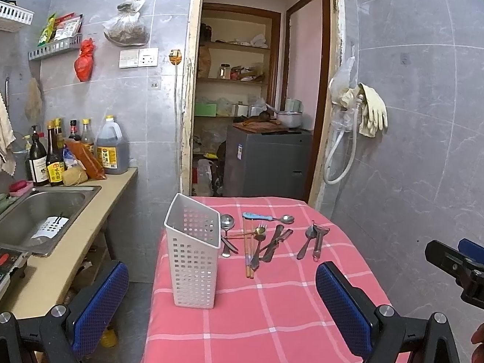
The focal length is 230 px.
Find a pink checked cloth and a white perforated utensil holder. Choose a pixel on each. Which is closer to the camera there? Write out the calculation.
Pink checked cloth: pixel (267, 354), depth ~ 26.0 cm
White perforated utensil holder: pixel (192, 225), depth ~ 41.2 cm
Comparison: 26.0 < 41.2
Closer: pink checked cloth
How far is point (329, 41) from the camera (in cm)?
85.5
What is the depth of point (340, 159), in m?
1.06
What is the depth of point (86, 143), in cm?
85.9
